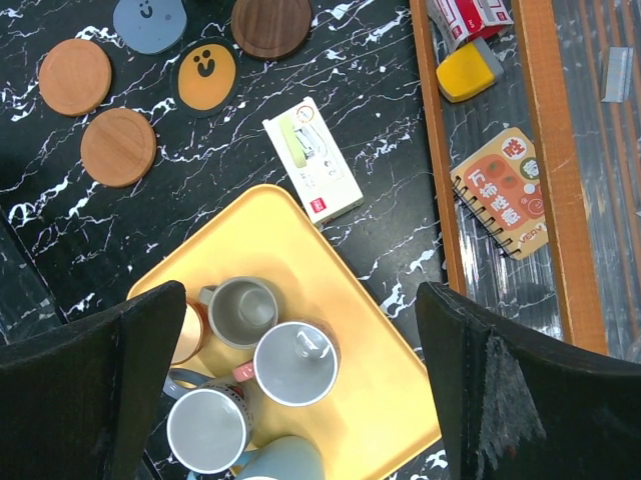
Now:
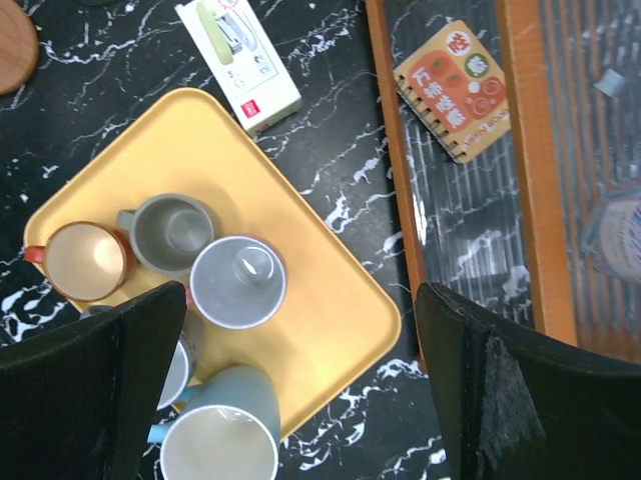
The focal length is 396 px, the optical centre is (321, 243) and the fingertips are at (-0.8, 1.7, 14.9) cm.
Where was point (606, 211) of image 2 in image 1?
out of view
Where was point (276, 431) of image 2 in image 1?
out of view
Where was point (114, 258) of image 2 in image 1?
[193, 327]
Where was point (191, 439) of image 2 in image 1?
out of view
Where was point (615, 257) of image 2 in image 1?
out of view
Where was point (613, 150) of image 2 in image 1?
out of view
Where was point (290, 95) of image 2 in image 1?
[353, 195]
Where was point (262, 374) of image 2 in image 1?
[313, 448]
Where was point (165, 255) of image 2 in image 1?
[236, 329]
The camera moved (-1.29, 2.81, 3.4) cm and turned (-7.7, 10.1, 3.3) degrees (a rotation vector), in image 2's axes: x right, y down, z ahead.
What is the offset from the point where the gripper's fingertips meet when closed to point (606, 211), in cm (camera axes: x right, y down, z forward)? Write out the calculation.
Match in image 1: out of view, so can't triangulate
Depth by eye: about 20.6 cm
Right of the camera: about 15.1 cm
Down from the camera: about -1.7 cm
Offset = (right, down, depth) - fingertips = (15.1, -1.7, 20.6) - (-0.8, 1.7, 14.9) = (15.9, -3.4, 5.7) cm
Would the fingertips close on that exact spot? no
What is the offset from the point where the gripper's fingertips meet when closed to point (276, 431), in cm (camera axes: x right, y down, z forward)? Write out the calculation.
Match in image 1: out of view, so can't triangulate
Depth by eye: about 29.2 cm
Right of the camera = (x - centre x) * depth / focal length = (276 - 321) * 29.2 / 396 = -3.3 cm
Down from the camera = (y - centre y) * depth / focal length = (431 - 243) * 29.2 / 396 = 13.9 cm
Offset = (right, down, depth) - fingertips = (-3.3, 13.9, 29.2) - (-0.8, 1.7, 14.9) = (-2.5, 12.2, 14.3) cm
Would the fingertips close on that exact spot? no
